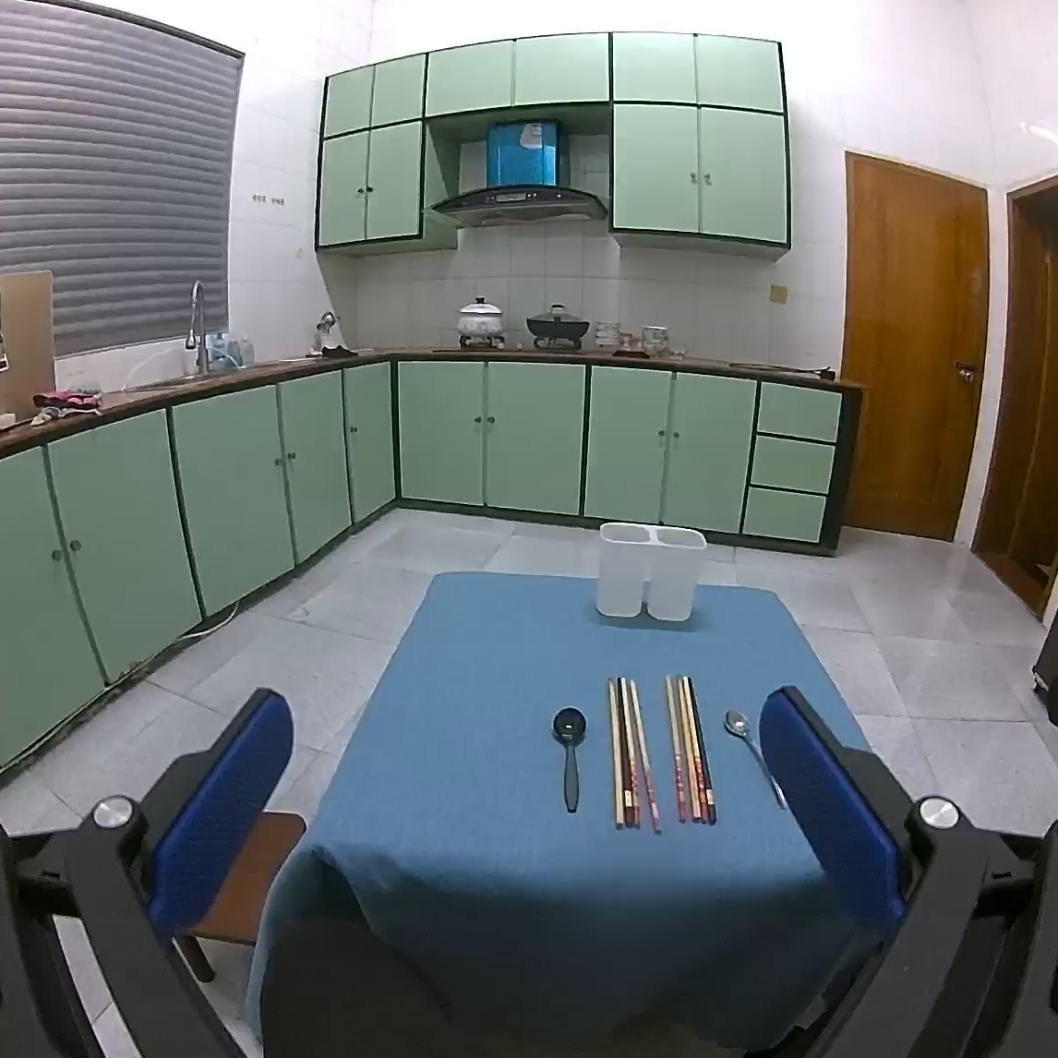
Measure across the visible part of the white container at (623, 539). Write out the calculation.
Physical span ≈ 13.9 cm
Opposite edges: (622, 616), (627, 522)
Span in the image = √((627 - 622)² + (616 - 522)²) = 94 px
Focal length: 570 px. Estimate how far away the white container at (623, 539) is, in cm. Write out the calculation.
Depth = focal length · physical span / span in the image = 570 · 13.9 / 94 = 84.3 cm
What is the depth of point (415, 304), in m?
2.974
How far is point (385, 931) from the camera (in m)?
0.422
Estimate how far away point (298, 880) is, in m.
0.412
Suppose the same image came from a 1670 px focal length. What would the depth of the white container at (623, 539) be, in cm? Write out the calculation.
Depth = focal length · physical span / span in the image = 1670 · 13.9 / 94 = 246.9 cm
